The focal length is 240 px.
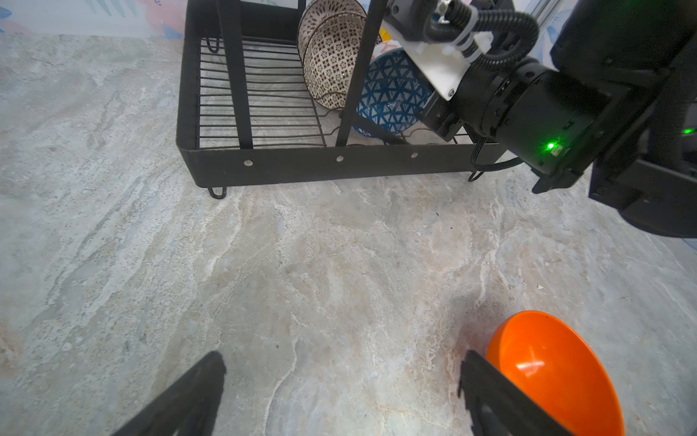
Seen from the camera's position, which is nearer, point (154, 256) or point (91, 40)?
point (154, 256)

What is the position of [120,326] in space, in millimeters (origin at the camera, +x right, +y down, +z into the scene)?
(-189, 82, 207)

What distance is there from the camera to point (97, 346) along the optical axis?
0.648 feet

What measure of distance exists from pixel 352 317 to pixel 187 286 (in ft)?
0.531

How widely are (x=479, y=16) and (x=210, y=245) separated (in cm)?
28.8

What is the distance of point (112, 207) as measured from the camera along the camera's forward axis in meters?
0.251

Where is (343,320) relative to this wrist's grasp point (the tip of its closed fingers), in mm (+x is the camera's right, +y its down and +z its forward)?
(2, 42, 154)

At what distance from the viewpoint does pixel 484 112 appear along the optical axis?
207 mm

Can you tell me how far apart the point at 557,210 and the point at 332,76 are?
0.420 meters

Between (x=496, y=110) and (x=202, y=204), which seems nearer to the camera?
(x=496, y=110)

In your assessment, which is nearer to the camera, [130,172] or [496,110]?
[496,110]

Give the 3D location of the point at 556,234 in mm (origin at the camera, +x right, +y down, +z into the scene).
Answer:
(328, 17, 375)

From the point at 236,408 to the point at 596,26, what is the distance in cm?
33.6

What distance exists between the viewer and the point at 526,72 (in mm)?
185

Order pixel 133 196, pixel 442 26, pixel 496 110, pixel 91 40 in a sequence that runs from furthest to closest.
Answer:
1. pixel 91 40
2. pixel 133 196
3. pixel 496 110
4. pixel 442 26

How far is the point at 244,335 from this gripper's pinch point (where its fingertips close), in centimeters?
16.3

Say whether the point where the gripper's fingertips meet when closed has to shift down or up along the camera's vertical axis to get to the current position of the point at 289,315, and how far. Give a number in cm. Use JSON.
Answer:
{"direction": "down", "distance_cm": 3.4}

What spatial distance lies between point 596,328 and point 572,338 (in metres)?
0.129

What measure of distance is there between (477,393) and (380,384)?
16.9 centimetres

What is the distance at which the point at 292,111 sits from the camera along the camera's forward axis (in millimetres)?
373

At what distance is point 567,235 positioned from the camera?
1.242ft

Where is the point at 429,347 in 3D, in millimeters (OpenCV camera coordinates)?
(89, 120, 253)

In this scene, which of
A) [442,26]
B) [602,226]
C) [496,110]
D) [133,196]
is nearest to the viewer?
[442,26]

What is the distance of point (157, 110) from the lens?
322 mm

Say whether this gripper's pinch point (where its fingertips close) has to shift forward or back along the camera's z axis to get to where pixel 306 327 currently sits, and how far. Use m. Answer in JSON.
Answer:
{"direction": "forward", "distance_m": 0.143}

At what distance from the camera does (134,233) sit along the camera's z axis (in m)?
0.244

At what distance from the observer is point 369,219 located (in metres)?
0.313
